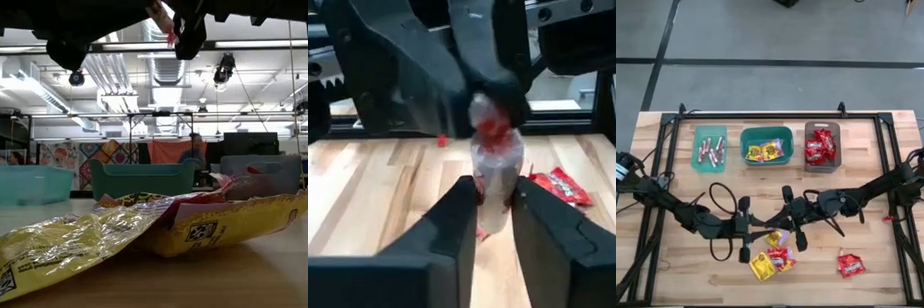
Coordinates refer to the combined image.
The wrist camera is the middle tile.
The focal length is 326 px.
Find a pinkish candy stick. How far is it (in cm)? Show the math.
Pixel: (498, 166)
Edge pixels: (473, 168), (521, 166)
Apparent size = sqrt((521 - 473)**2 + (168 - 166)**2) = 48 px
Real size ~ 1.3 cm
Distance = focal length * real size / apparent size = 326 * 1.3 / 48 = 8.8 cm
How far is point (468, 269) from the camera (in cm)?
7.3
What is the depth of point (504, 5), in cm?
12.2
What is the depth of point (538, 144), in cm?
54.0
